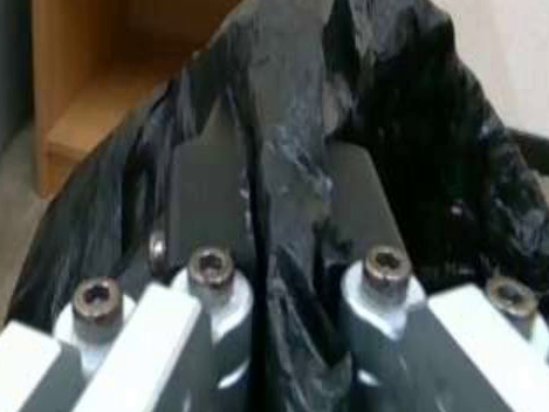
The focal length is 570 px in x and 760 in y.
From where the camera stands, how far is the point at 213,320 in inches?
3.45

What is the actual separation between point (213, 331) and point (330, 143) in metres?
0.048

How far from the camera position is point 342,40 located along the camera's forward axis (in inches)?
5.57

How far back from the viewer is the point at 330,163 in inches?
4.60

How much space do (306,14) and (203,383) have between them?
0.078 m

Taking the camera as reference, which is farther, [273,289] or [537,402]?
[273,289]

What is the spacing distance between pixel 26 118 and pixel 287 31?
0.762 meters

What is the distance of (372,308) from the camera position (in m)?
0.091

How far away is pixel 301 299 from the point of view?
9.5 cm

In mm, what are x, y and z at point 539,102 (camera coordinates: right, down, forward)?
(415, -126, 944)

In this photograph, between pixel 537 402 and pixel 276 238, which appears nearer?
pixel 537 402

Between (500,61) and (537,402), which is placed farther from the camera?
(500,61)

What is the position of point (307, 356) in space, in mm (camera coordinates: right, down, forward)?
(5, 17, 92)

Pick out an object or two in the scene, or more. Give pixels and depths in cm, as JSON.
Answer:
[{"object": "bag", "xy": [350, 66], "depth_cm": 14.1}]

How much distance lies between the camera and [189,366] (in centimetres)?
7.9

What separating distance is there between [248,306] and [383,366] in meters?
0.021

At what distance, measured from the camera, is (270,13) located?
137mm

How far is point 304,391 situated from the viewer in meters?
0.090
